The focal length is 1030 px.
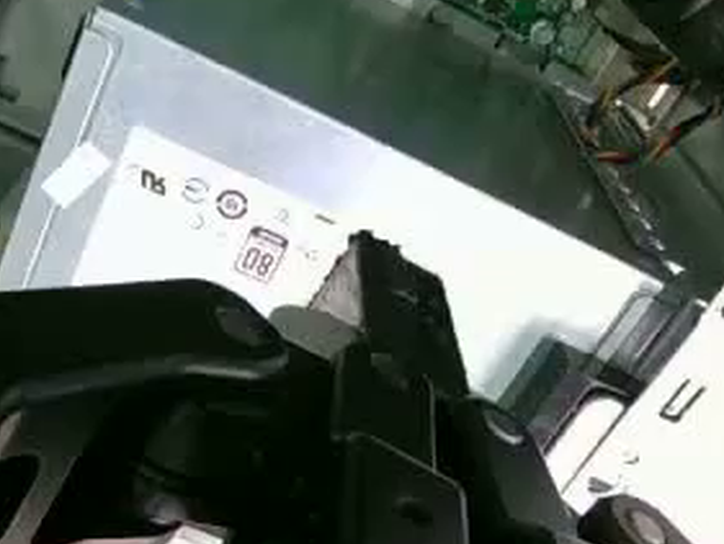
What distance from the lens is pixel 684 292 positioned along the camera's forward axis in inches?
9.05

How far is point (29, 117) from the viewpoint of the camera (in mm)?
370

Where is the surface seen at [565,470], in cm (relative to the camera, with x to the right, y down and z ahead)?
(4.7, 4.6, 23.6)

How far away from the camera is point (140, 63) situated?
0.676 ft

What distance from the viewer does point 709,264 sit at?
25.0 cm

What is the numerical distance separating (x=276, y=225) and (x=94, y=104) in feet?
0.149

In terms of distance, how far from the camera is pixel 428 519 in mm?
95

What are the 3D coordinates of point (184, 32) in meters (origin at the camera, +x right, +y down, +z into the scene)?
(-0.037, -0.049, 0.213)

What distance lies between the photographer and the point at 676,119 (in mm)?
305

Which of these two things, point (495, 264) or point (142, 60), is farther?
point (495, 264)

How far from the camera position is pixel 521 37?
0.349 meters

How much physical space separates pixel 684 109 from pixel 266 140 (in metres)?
0.148

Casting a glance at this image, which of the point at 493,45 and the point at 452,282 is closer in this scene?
the point at 452,282

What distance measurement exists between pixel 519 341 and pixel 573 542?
13.3 cm

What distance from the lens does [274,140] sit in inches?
8.41

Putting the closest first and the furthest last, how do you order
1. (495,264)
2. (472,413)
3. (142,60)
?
(472,413)
(142,60)
(495,264)

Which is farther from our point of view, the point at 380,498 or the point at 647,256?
the point at 647,256

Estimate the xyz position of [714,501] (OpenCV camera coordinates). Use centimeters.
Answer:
(15.7, 10.2, 45.4)

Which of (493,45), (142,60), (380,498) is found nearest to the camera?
(380,498)

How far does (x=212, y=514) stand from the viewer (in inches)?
4.37

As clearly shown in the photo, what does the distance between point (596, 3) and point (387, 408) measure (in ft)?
0.854

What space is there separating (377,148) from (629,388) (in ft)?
0.257
